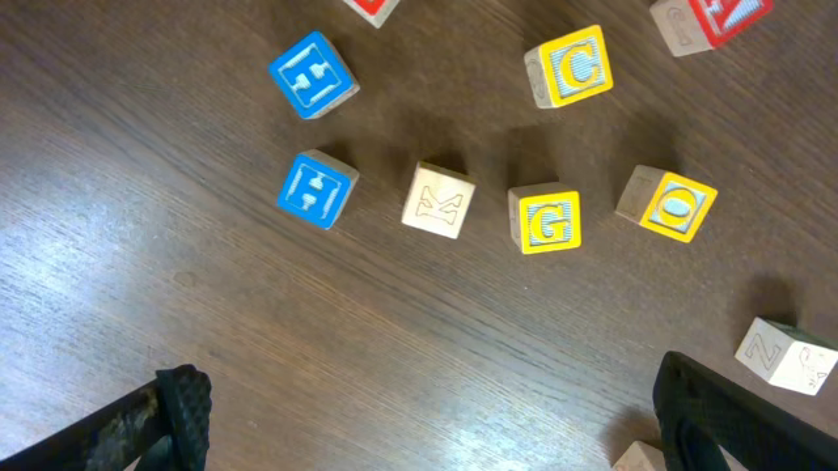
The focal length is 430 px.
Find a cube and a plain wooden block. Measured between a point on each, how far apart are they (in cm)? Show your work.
Cube: pixel (664, 200), depth ≈ 21.6 cm
Plain wooden block: pixel (440, 194), depth ≈ 21.5 cm
Offset across the image ≈ 11.5 cm
Depth offset = 21.6 − 21.5 = 0.1 cm
Straight-line distance = √(offset across the image² + depth offset²) = √(11.5² + 0.1²) = 11.5 cm
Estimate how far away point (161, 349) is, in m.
0.275
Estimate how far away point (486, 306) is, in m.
0.265
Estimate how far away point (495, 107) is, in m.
0.233
